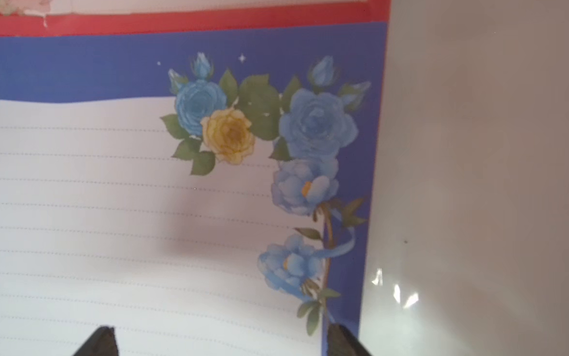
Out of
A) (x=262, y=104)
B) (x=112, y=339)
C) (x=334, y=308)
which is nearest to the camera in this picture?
(x=112, y=339)

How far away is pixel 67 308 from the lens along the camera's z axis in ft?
0.416

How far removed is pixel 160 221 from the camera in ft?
0.395

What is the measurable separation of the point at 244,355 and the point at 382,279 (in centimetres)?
6.2

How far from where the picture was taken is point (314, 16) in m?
0.102

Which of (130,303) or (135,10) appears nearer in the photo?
(135,10)

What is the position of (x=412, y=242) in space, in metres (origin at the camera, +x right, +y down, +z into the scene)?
(0.043, 0.020, 0.124)

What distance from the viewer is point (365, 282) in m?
0.128

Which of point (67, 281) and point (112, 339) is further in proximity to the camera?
point (67, 281)

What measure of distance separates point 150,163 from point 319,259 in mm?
71

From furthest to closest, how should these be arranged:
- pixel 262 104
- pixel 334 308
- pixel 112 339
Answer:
1. pixel 334 308
2. pixel 262 104
3. pixel 112 339

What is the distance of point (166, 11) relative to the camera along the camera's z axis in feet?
0.326

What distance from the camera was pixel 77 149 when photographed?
109 millimetres

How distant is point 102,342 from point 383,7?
4.69 inches

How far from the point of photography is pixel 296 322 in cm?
13.2

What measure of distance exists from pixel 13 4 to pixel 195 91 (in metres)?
0.070

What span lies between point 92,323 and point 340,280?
0.104 m

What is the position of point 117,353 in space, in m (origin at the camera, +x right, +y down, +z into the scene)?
(-0.050, 0.049, 0.092)

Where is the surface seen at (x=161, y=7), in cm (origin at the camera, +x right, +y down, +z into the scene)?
(-4.1, -5.3, 9.9)

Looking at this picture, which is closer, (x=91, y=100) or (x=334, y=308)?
(x=91, y=100)

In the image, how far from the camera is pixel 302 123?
0.367ft

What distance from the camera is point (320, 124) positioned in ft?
0.368

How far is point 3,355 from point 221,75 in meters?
0.153
